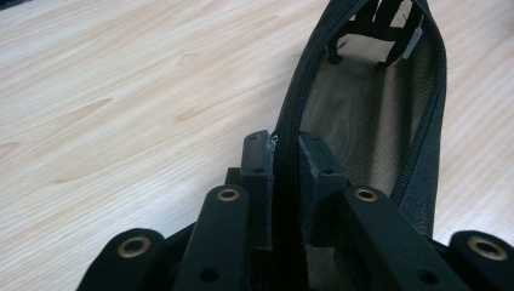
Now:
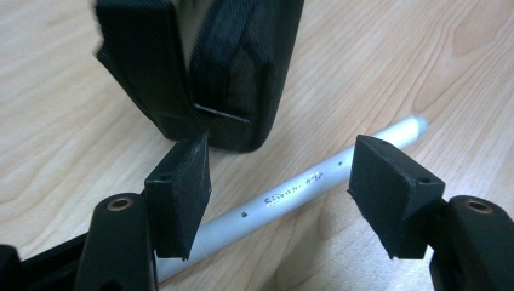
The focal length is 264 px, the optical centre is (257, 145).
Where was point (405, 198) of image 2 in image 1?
on the gripper
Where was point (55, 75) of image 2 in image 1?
[182, 181]
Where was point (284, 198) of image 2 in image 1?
out of view
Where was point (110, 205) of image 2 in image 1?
on the gripper
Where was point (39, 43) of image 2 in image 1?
[169, 139]
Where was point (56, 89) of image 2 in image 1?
[183, 197]
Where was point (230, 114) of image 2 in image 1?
moved
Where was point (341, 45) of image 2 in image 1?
[462, 200]
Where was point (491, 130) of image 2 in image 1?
out of view
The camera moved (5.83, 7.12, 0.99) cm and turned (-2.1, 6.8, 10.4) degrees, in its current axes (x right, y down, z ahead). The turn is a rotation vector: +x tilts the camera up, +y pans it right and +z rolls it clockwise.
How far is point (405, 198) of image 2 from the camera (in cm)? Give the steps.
Match in image 1: it moves with the camera, so can't triangulate
Depth ≈ 6.9 cm
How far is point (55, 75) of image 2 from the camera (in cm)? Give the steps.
Match in image 1: (182, 181)
Lens distortion: small
Corrected for the turn = (182, 181) rotated by (2.1, -6.8, -10.4) degrees = (155, 189)
Shift in y = 189 − 75 = 114 px
Pixels from centre = 189 − 145 = 44 px
Depth = (focal length × move down − pixels from centre × move ahead) / shift = (264 × 7.12 − 44 × 0.99) / 114 = (1879.68 − 43.56) / 114 = 1836.12 / 114 = 16.1 cm
